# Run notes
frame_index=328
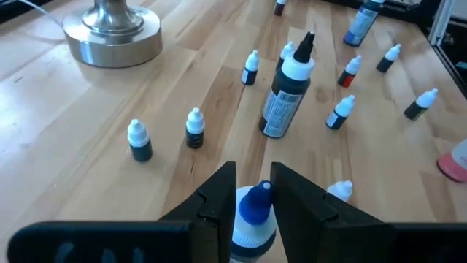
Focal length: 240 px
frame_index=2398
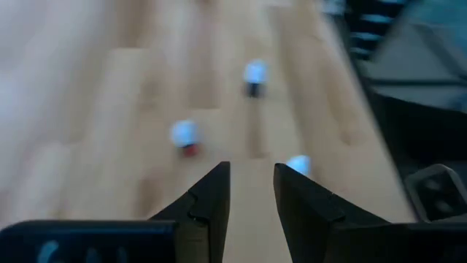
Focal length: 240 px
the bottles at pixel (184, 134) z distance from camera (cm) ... 23
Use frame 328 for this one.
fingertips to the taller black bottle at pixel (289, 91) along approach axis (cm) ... 13
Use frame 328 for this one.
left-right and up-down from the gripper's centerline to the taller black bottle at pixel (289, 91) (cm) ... right by 4 / up by 2
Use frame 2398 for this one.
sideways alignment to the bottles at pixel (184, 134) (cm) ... left by 6
